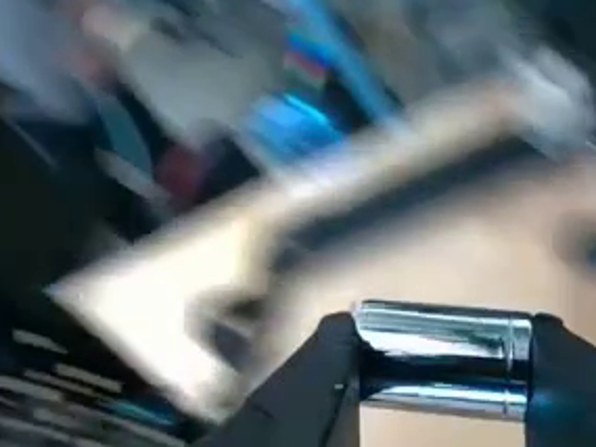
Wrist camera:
Which is farther from the spot the photo was taken from, the spot at pixel (300, 429) or the short shiny metal cylinder at (442, 358)?
(a) the short shiny metal cylinder at (442, 358)
(b) the spot at pixel (300, 429)
Answer: a
What's the range from the camera to the spot at pixel (132, 274)?
(a) 957 millimetres
(b) 470 millimetres
(c) 231 millimetres
(d) 1948 millimetres
Answer: a
How do the spot at pixel (442, 153) and the spot at pixel (318, 391) compare, which is closer to the camera?
(a) the spot at pixel (442, 153)
(b) the spot at pixel (318, 391)
Answer: b
Estimate the distance between the camera and the spot at pixel (576, 326).
(a) 416 millimetres
(b) 768 millimetres
Answer: a
Which one is less deep in the scene, the spot at pixel (578, 397) or the spot at pixel (283, 193)?
(a) the spot at pixel (283, 193)
(b) the spot at pixel (578, 397)
Answer: b
